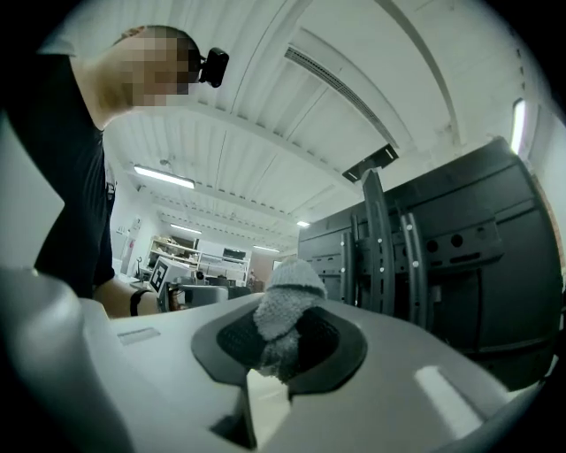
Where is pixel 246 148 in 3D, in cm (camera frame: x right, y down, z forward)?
(-54.2, -113.1, 171.7)

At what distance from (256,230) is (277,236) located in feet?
2.68

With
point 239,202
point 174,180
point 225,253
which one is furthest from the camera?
point 225,253

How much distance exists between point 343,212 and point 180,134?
234.2 cm

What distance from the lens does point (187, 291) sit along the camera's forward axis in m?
0.16

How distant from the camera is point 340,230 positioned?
25.30 inches

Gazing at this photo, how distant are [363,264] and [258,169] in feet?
6.99

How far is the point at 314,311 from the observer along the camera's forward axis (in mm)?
70

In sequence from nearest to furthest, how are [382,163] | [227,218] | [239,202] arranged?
[382,163]
[239,202]
[227,218]

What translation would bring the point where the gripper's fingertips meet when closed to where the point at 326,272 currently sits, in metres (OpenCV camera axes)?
(0.185, 0.139, 0.422)

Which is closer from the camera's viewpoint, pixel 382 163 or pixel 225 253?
pixel 382 163

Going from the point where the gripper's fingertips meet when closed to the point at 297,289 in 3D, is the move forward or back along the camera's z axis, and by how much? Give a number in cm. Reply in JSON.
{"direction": "back", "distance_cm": 3.0}

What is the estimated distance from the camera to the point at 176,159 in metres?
1.88

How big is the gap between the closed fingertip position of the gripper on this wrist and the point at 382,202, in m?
0.46

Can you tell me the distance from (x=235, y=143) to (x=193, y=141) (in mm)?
683

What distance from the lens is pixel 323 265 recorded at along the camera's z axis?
22.08 inches

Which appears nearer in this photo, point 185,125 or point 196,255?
point 185,125

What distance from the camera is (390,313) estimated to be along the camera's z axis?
0.881 ft

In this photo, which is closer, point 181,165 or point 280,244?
point 181,165

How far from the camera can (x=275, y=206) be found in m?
3.18

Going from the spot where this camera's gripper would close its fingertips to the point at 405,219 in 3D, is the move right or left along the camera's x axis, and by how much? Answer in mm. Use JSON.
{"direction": "right", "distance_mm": 325}

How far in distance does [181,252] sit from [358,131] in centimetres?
628.7

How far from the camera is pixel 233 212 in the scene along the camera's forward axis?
3729mm

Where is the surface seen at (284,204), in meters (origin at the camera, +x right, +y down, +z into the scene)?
(0.004, -0.516, 3.069)

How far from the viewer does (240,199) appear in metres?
2.95

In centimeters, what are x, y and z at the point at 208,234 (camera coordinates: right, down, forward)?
(-314.3, 32.5, 510.1)

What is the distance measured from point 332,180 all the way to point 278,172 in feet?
2.88
